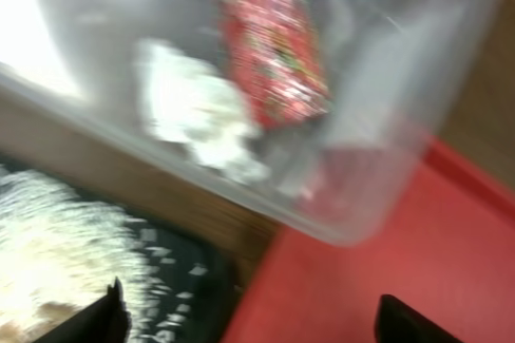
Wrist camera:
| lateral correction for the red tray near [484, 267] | right |
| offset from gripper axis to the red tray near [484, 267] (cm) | 19 to the right, then 11 down |
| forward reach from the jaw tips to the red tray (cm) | 16 |
